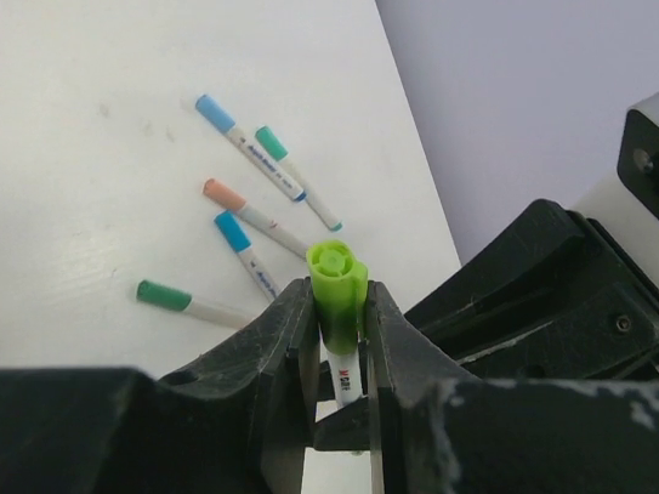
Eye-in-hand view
### Give me the range from the camera to pixel (x=595, y=38). (in millimetres) No need to be exact. Leave out the unit.
608

### What's the 3D distance pixel (x=422, y=319) to pixel (x=625, y=140) (millimetres)? No need to be exact. Leave out the unit.
96

### Guess how far pixel (x=486, y=472) is from the lens. (in millimetres) No need to be exact. Leave out the unit.
30

### What's the distance from my viewpoint to pixel (x=70, y=38) (millimetres)? No need to be exact. Leave out the unit.
290

### Can you tell how far pixel (x=422, y=319) is from the camera (millimetres)? No need to be exact. Leave out the unit.
184

### Pixel (x=483, y=138) vs pixel (x=625, y=140): is the first one farther from the camera? Answer yes or no.
Yes

### Tell me how far into the scene pixel (x=561, y=142) sits, measured from the camera. (in millimetres) No need to be exact. Leave out the unit.
661

